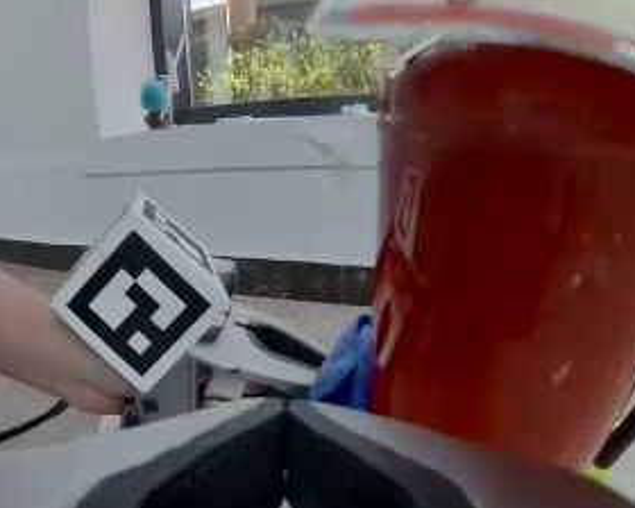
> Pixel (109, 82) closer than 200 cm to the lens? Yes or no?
Yes.
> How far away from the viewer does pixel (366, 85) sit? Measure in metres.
About 0.89 m.
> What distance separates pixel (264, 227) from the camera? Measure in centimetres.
About 70 cm.
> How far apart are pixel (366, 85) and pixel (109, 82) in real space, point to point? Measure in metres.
About 0.69 m.
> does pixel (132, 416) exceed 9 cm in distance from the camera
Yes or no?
Yes.
